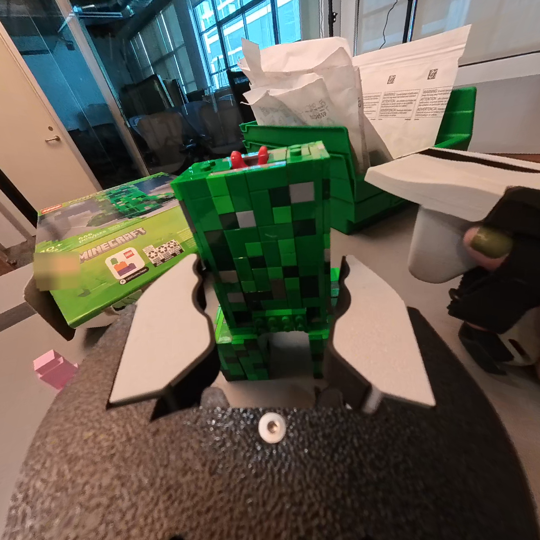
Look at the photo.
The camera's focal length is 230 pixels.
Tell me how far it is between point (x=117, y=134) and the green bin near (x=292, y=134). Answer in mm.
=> 3756 mm
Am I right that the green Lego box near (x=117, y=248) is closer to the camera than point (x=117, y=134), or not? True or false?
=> True
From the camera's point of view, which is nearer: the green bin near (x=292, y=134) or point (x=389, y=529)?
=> Point (x=389, y=529)
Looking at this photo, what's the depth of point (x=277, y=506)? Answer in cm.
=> 3.9 cm
